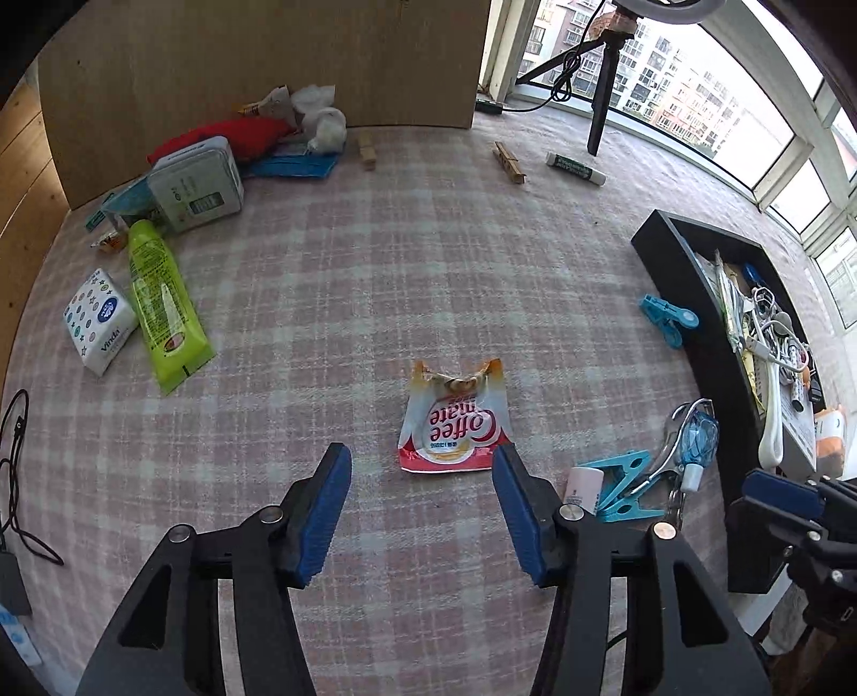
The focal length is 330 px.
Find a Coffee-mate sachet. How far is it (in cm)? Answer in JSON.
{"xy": [456, 429], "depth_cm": 16.8}
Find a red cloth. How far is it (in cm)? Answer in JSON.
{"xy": [231, 137], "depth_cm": 16.8}
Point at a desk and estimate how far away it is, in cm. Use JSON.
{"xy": [375, 279], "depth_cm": 20.1}
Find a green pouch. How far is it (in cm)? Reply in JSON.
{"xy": [161, 305], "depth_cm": 16.7}
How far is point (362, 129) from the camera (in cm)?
27.3
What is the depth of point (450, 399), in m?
0.17
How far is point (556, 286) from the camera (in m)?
0.22
